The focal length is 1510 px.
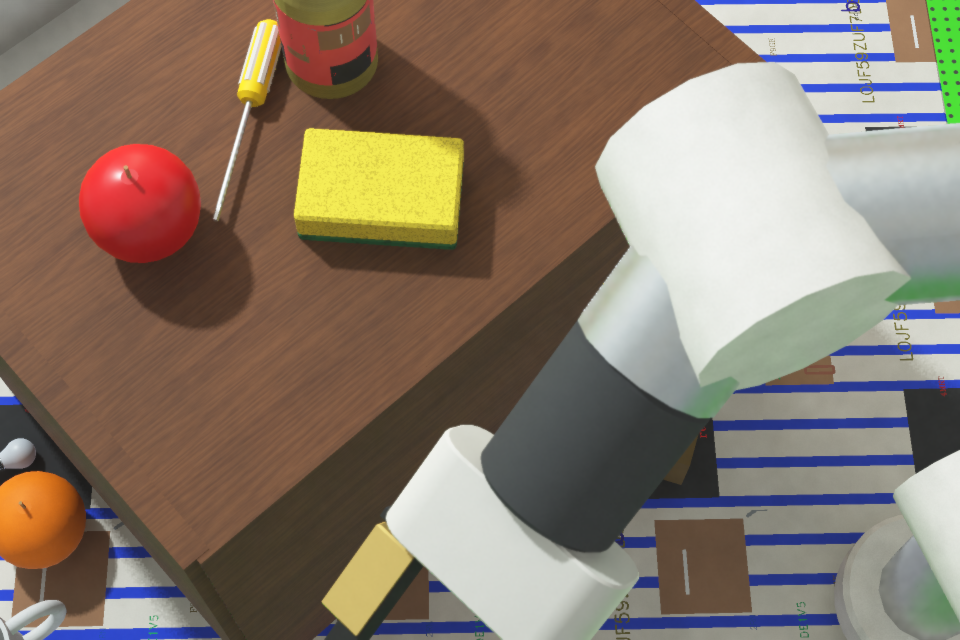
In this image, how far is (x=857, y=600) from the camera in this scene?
1.076 metres

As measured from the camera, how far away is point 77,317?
0.849 metres

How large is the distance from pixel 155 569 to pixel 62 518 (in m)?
0.083

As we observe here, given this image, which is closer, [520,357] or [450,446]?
[450,446]

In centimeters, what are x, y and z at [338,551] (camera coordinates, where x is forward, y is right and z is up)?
(97.2, -9.1, -14.9)

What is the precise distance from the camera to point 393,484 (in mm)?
951

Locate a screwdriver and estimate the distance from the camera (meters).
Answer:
[253, 87], 0.891 meters

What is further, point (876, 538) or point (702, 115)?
point (876, 538)

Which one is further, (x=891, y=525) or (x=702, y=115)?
(x=891, y=525)

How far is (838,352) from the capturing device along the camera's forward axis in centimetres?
119.1

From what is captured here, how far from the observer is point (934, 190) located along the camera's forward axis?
0.570m

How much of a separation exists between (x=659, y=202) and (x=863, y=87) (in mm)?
767

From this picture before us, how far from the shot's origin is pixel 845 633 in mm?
1094

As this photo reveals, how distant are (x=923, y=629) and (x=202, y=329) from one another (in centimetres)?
54.4

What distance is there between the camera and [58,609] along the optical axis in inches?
41.26

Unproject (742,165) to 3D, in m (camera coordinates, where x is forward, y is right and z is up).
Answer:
(0.569, 0.099, 0.058)

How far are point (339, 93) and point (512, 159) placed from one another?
0.112 meters

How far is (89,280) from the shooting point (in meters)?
0.858
